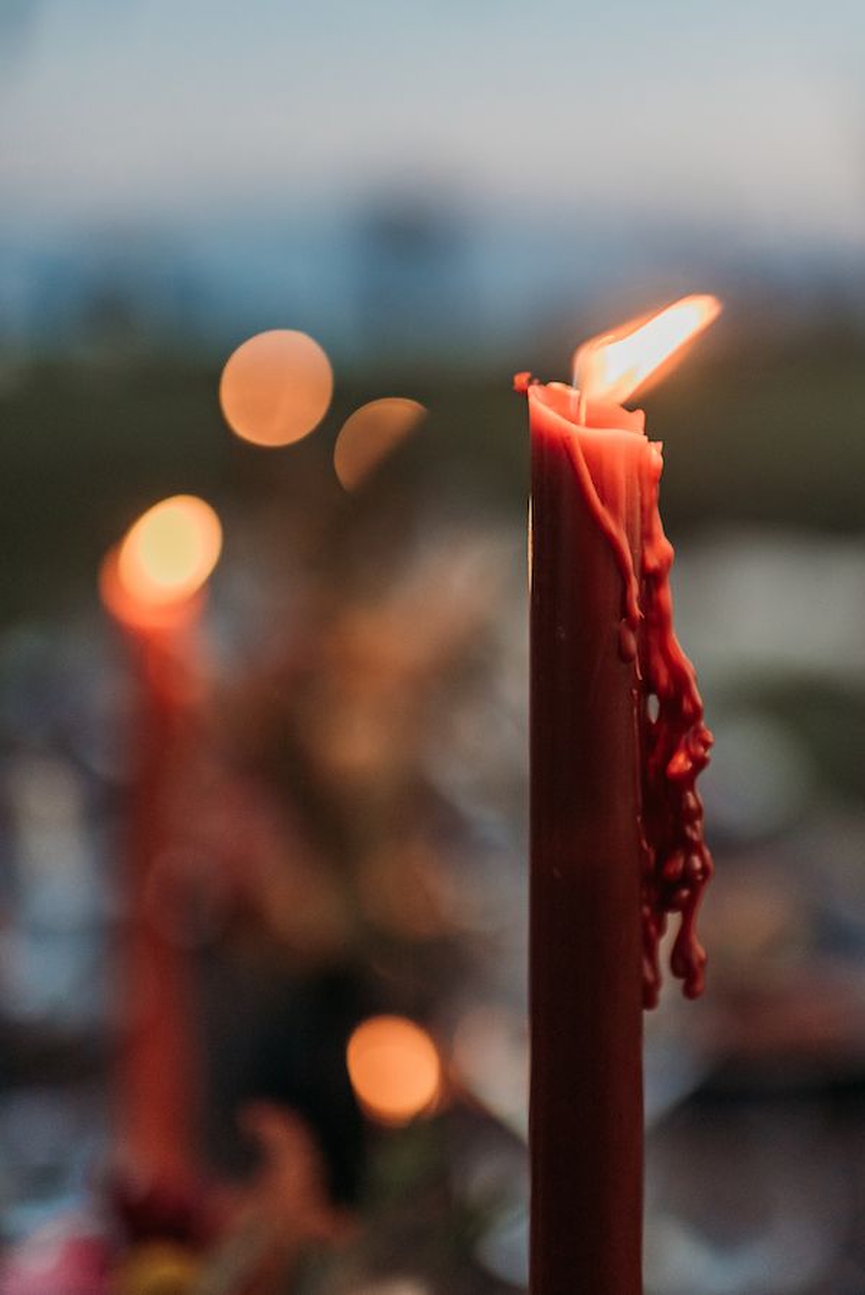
[request] How far is the lit candle located at column 147, row 951 from the spot at column 333, row 1000?
[reply] 9.3 centimeters
[request] What depth would a depth sensor at the camera report for the spot at column 575, row 1055?
[reply] 31.8 centimeters
[request] Need depth of the lit candle located at column 147, row 951 from the camera.
[reply] 58.3 centimeters
